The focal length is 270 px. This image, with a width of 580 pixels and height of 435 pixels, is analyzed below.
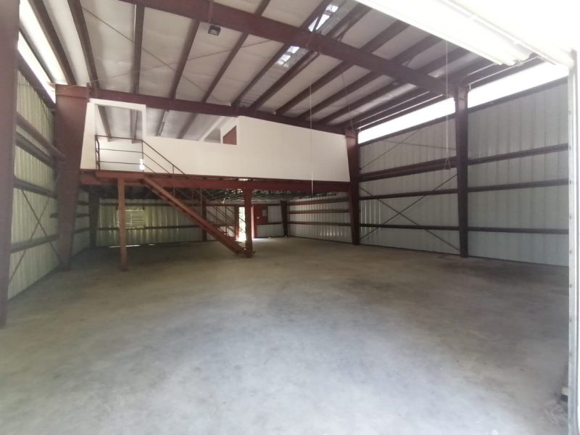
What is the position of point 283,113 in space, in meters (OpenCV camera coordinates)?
(-0.31, -4.65, 12.02)

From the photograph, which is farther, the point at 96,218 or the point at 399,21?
the point at 96,218

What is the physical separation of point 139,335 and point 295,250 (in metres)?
9.03

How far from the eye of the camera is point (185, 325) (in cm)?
404

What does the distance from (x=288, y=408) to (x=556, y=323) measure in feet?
13.8

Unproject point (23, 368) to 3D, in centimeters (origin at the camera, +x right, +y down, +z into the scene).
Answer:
(-289, 164, 291)

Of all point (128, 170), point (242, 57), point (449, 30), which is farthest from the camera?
point (128, 170)

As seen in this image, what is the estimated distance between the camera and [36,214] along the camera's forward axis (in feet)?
22.0

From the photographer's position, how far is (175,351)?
10.7 feet

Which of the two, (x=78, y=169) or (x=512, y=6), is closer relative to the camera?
(x=512, y=6)

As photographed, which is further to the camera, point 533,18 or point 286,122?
point 286,122

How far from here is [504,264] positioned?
8.16 m

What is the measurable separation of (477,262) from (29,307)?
1136cm

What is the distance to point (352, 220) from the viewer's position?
1365cm

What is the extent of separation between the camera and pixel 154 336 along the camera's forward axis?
12.1ft

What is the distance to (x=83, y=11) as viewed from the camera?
18.5ft

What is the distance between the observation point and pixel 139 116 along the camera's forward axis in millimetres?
11953

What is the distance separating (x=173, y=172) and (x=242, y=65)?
411cm

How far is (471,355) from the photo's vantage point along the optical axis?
3113 mm

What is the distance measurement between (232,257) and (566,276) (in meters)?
9.91

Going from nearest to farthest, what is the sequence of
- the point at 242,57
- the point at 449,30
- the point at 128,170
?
the point at 449,30 < the point at 242,57 < the point at 128,170

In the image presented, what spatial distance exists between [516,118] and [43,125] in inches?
548

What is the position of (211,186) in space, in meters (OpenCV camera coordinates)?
(-2.88, -1.13, 9.84)
